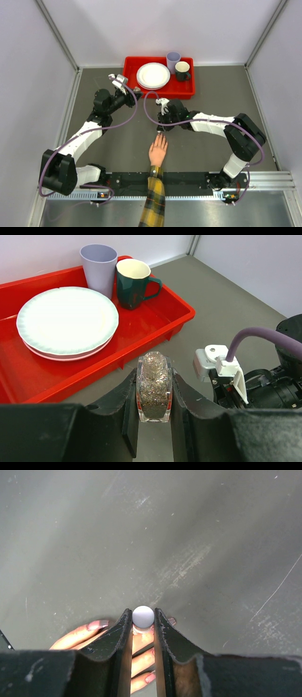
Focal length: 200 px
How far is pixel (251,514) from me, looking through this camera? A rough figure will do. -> 153mm
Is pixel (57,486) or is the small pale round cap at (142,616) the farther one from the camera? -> Pixel (57,486)
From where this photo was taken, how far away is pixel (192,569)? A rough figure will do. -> 174mm
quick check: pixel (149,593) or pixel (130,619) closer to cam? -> Pixel (130,619)
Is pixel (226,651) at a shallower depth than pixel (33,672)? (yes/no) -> No
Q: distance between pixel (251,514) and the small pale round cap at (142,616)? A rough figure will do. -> 115mm
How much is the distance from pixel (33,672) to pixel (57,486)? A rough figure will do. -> 239mm
